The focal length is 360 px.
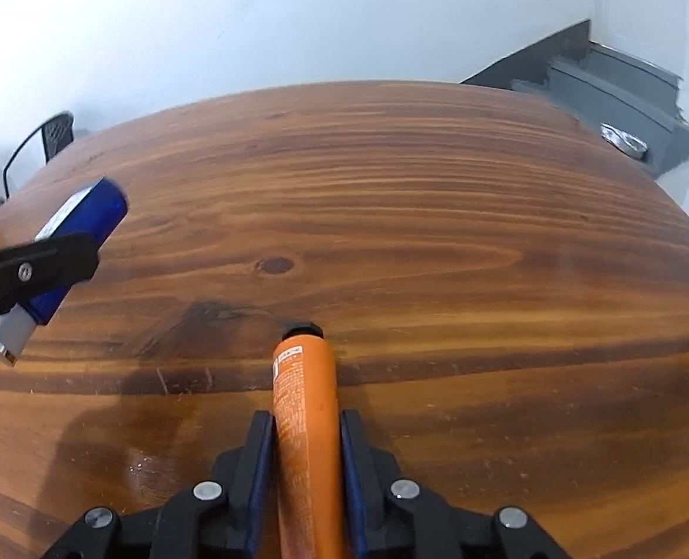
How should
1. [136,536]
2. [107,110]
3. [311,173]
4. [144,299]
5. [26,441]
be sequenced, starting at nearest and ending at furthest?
[136,536] < [26,441] < [144,299] < [311,173] < [107,110]

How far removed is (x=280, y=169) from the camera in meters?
0.302

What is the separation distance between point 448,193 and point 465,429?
18.1 centimetres

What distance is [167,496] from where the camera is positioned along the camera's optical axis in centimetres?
10.6

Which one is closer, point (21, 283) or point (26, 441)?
point (21, 283)

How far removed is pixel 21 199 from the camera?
15.54 inches

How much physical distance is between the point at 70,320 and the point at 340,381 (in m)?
0.174

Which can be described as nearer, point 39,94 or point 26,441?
point 26,441

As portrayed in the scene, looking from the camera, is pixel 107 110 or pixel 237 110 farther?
pixel 107 110

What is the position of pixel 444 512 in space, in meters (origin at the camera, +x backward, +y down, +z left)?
(-0.061, 0.046, -0.022)

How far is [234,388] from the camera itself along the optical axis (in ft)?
0.472

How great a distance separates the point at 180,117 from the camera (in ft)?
1.689

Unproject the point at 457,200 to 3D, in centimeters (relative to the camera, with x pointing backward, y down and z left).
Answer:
(-25.2, -5.9, -8.2)

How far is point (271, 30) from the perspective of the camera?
4.494 feet

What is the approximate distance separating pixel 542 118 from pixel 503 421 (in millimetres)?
496

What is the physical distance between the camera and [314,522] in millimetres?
77

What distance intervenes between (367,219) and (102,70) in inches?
79.21

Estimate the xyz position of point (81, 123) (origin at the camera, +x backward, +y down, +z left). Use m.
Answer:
(-1.542, -0.973, 1.444)

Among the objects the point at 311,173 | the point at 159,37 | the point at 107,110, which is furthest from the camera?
the point at 107,110

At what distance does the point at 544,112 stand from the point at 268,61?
1421mm

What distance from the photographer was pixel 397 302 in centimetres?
17.8

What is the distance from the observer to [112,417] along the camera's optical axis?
5.16 inches

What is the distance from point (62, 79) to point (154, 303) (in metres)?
2.170
